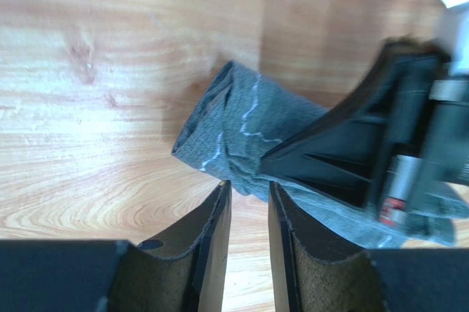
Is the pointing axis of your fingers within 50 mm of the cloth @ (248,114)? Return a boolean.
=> True
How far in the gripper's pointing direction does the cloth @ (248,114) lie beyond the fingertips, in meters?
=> Approximately 0.080 m.
